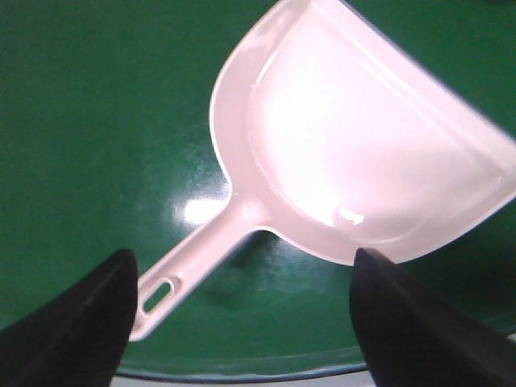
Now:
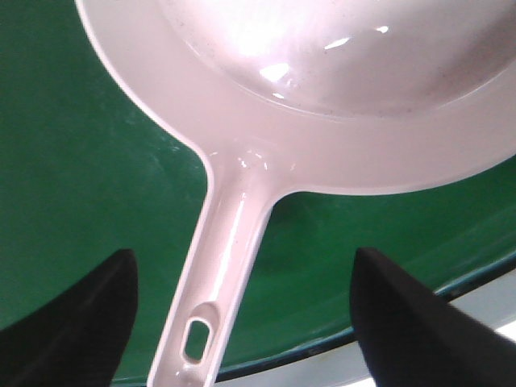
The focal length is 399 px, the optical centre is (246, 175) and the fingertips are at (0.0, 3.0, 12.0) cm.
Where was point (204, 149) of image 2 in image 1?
[233, 189]
